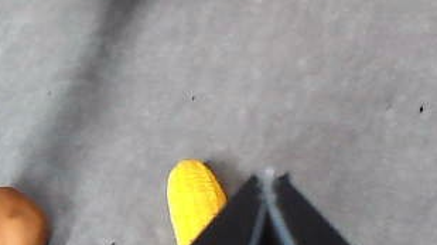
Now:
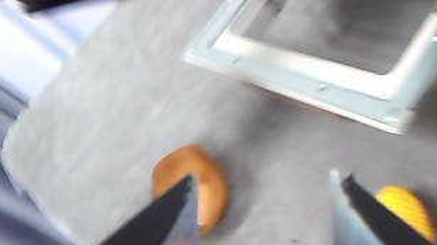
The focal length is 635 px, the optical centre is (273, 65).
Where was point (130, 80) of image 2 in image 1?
out of view
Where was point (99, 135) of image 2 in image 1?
out of view
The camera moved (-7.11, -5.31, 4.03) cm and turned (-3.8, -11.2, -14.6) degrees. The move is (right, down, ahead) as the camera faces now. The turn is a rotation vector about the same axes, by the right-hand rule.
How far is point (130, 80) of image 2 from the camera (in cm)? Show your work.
Same point in image 1: out of view, so can't triangulate
Depth ≈ 78.3 cm
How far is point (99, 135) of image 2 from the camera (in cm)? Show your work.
Same point in image 1: out of view, so can't triangulate
Depth ≈ 74.6 cm
